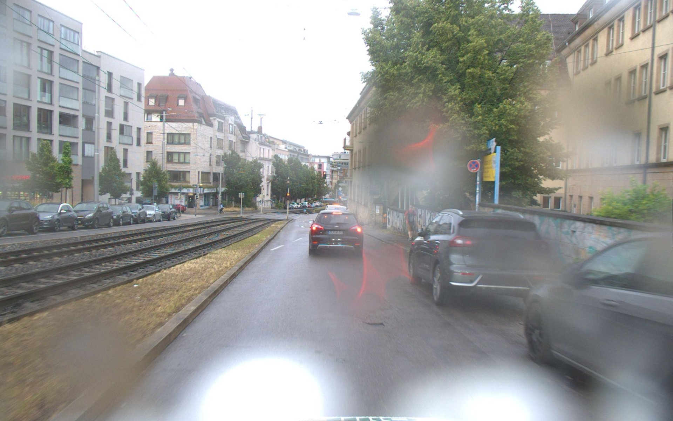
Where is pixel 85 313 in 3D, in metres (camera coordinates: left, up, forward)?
(3.09, -1.22, 6.80)

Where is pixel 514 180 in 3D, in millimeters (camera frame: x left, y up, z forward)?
(-7917, 1142, 26011)

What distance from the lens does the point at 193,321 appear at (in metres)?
7.31

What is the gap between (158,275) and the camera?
10.5 metres

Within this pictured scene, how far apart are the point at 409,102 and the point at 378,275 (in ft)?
42.9

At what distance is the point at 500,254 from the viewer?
880 cm

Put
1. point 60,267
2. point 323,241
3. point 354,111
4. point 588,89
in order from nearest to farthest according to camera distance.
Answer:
point 60,267 < point 323,241 < point 588,89 < point 354,111

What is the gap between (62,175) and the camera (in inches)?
1588

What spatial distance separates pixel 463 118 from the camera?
2389 centimetres

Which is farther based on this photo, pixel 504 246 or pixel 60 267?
pixel 60 267

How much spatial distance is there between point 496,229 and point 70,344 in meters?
6.09

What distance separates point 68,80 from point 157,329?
202 ft

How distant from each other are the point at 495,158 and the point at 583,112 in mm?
28547

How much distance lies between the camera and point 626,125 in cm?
3640

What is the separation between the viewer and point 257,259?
1673 cm

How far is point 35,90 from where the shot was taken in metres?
55.4

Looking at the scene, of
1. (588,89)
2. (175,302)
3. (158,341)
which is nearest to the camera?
(158,341)

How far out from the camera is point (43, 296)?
840 cm

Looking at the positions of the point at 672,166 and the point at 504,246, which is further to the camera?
the point at 672,166

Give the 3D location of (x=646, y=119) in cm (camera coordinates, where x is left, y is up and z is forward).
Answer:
(-1793, 490, 3331)

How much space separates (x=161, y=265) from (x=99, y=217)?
24121 mm

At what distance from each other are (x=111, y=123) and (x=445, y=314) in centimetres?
6868

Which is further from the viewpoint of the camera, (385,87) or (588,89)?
(588,89)
